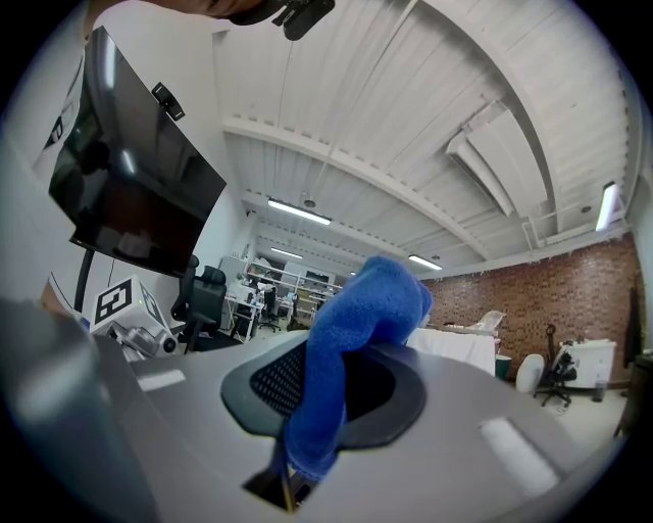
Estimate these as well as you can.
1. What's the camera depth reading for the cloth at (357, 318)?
0.08 m
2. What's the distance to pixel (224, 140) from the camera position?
1.61 m
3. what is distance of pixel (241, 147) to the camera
1.89 m
